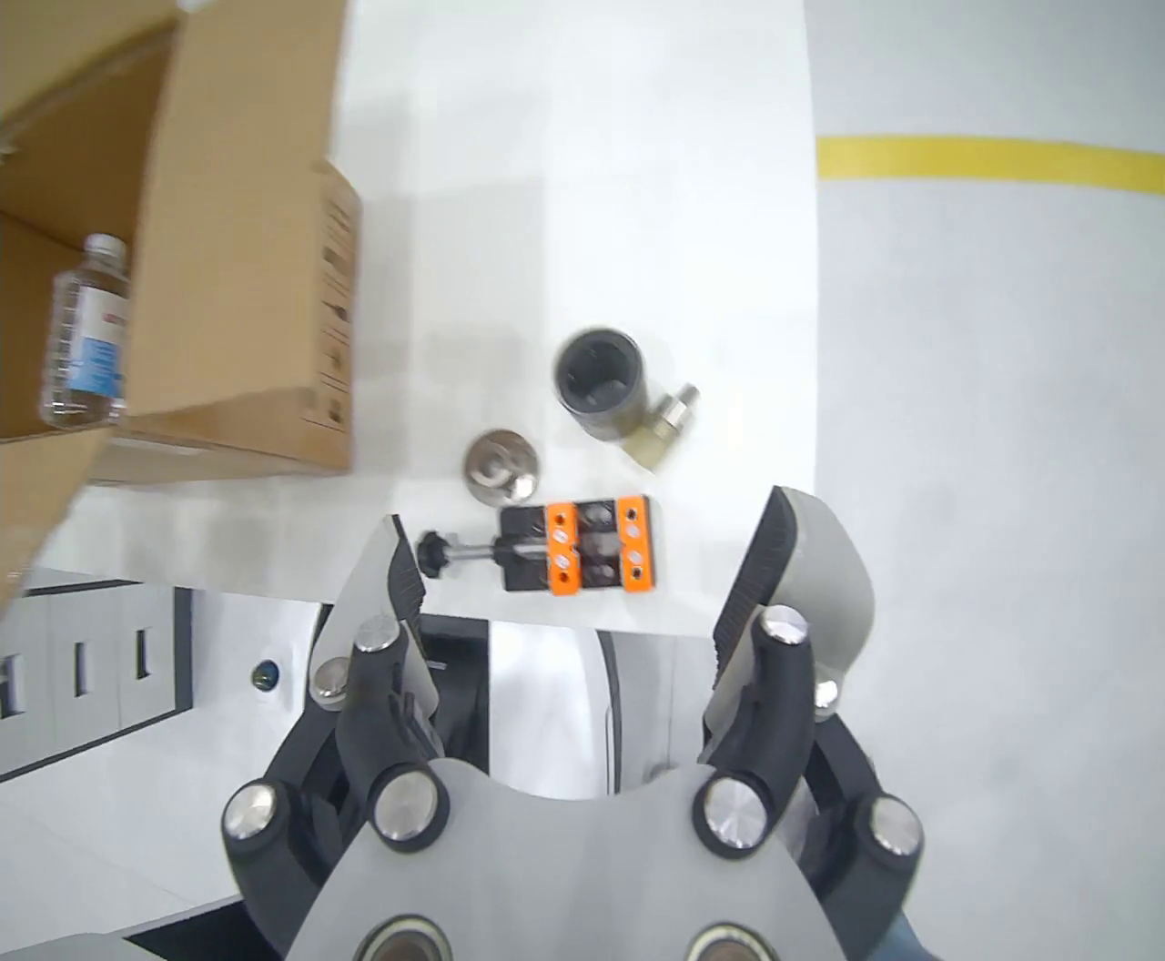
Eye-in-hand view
Question: Determine the physical width of the round metal fitting at [500, 467].
Answer: 5.6cm.

Question: Report the point-to-point distance between the dark socket at [600, 383] and the brass fitting at [664, 428].
Answer: 5.2cm.

Question: Guess how far the brass fitting at [664, 428] is from the lens.
Answer: 28.9cm.

